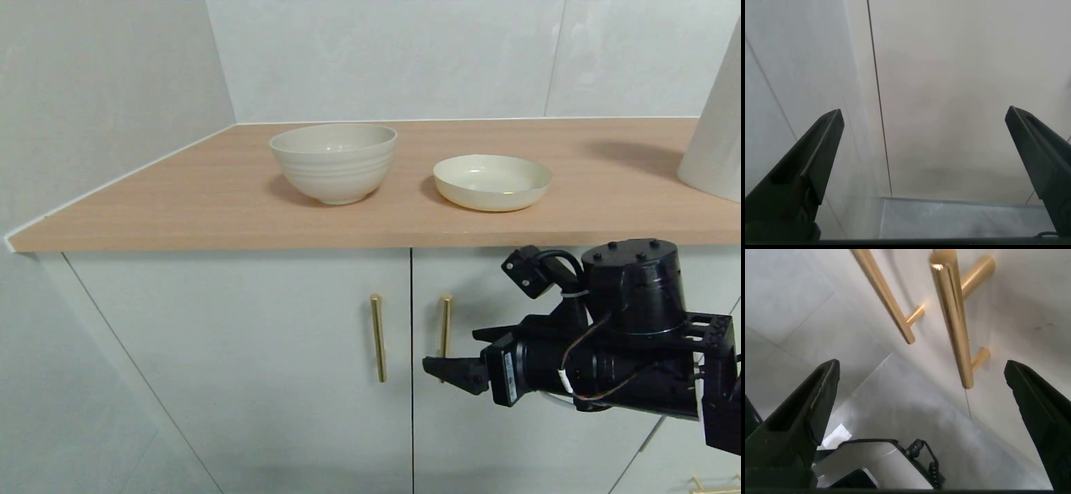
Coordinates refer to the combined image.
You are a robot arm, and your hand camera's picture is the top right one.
Camera-to-pale panel at (964, 88) range? Roughly is fine. Around 374 mm.
How far away from the viewer does the point at (941, 196) sit? Roughly is fine. Maybe 641 mm.
Is the gap between the camera and the point at (905, 188) smaller than 900 mm? (Y/N) Y.
Need depth of the point at (838, 24) from the camera. Roughly is fine. Maybe 285 mm.
Between the point at (905, 188) and the pale panel at (964, 88), how far is it? Roughly is fine. Looks like 359 mm.
Give the depth of the point at (834, 207) relative to the camera. Roughly is fine. 334 mm.
Compute the depth difference, the point at (966, 213) minus the point at (931, 94). Roughly is fine. About 348 mm.
